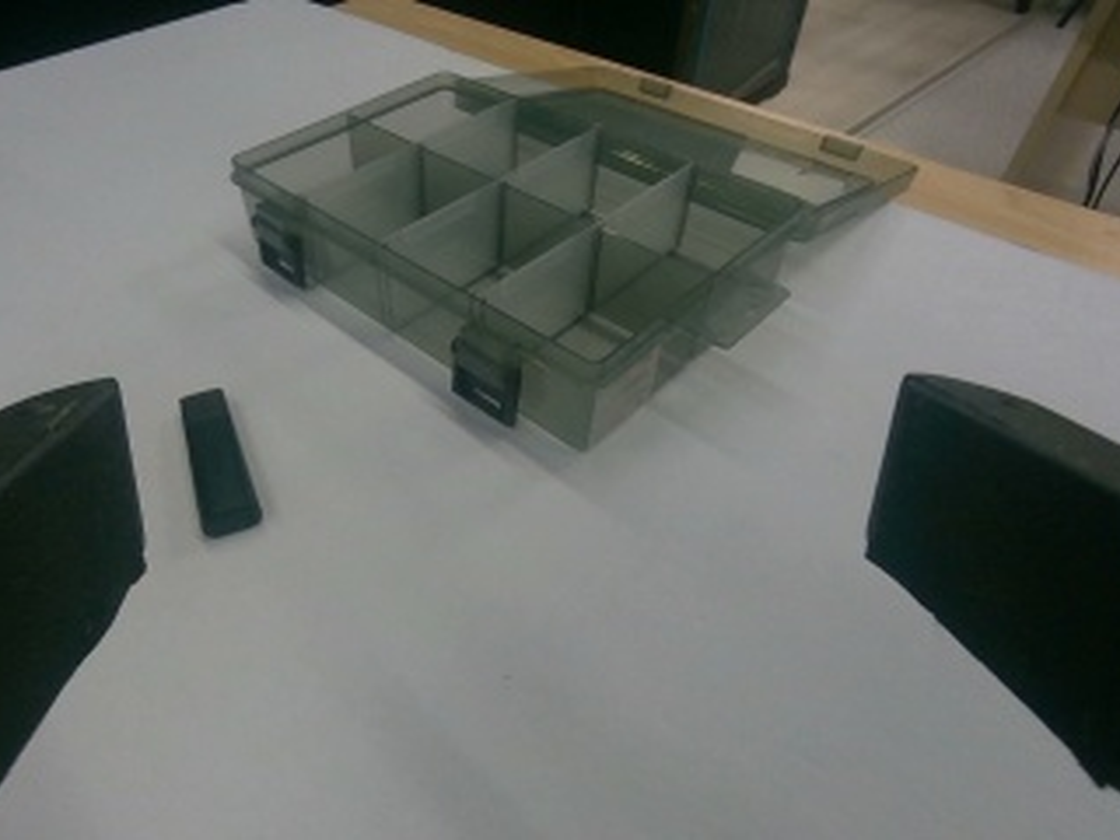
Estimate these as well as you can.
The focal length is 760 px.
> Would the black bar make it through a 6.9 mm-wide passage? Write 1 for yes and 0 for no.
0
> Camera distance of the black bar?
The depth is 244 mm.
